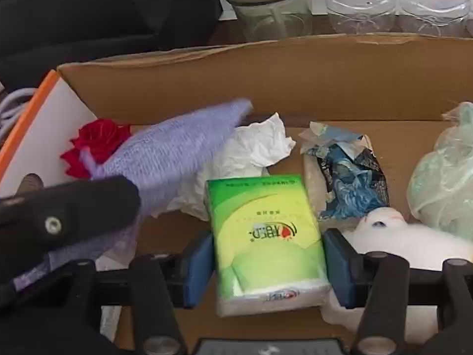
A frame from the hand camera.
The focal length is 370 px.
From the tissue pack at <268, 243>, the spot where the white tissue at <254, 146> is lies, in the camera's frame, 1 centimetre left, 3 centimetres up and 9 centimetres forward.
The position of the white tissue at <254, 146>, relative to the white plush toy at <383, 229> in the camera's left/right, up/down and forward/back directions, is 6 centimetres left, 4 centimetres up and 6 centimetres forward.
